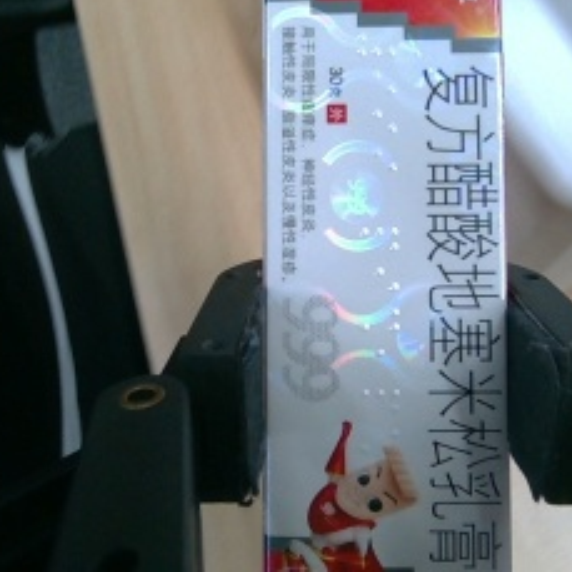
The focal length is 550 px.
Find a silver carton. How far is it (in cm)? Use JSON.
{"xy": [383, 223], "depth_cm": 9.0}
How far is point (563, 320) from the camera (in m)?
0.080
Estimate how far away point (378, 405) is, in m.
0.087
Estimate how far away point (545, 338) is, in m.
0.077
